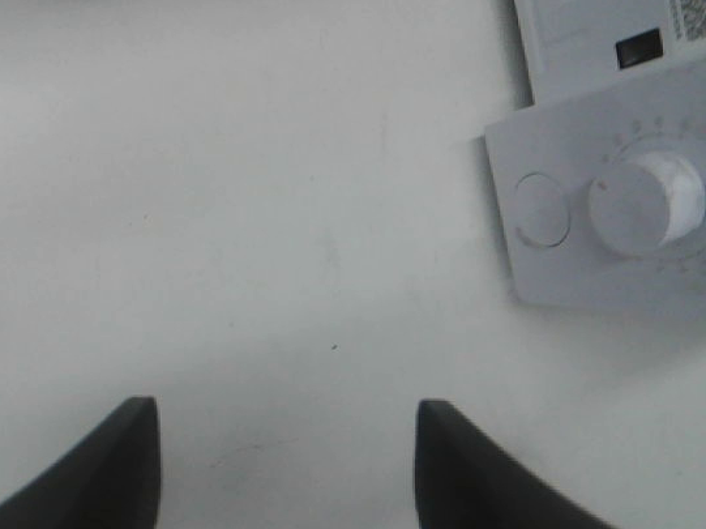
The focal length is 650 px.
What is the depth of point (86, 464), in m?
0.09
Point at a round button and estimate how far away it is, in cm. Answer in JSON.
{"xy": [542, 214], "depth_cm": 31.7}
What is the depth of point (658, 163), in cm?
24.0
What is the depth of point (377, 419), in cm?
33.3
